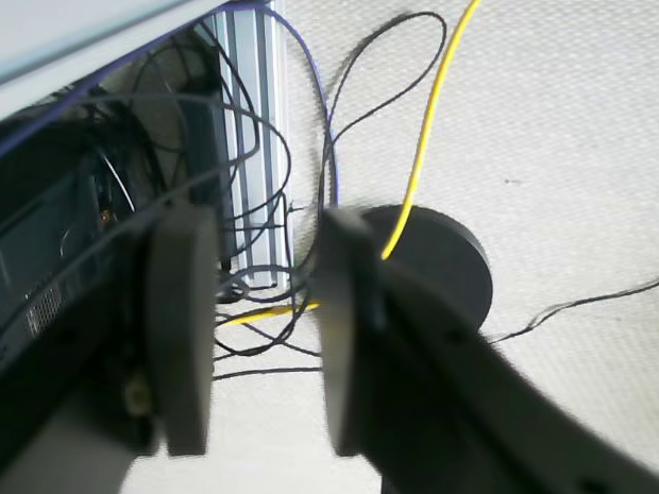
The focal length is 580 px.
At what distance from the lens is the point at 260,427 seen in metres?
0.91

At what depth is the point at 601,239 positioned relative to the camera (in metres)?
0.69

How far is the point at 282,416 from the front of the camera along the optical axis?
2.942ft

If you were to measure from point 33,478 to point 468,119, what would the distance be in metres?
0.62

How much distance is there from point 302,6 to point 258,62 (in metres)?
0.07

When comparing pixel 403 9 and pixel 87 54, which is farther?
pixel 403 9

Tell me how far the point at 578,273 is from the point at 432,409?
687 millimetres

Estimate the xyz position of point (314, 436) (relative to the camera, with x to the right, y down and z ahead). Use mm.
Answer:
(-27, 300, 910)

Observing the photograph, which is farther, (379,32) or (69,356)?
(379,32)

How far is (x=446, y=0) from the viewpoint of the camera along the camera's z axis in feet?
1.90

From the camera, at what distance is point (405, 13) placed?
58.8 cm

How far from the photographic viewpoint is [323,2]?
23.26 inches

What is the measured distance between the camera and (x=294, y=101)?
640 millimetres

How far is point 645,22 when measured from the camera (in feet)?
1.88

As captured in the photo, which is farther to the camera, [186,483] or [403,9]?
[186,483]

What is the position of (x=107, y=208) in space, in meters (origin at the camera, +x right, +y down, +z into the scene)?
(-0.250, -0.043, 0.634)

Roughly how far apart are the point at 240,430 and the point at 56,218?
1.704 ft
